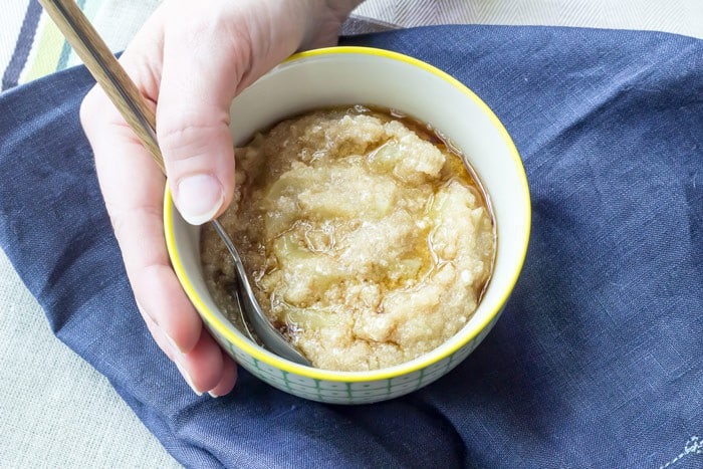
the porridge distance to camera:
38.8 centimeters
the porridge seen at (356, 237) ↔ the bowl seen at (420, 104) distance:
5.5 centimeters
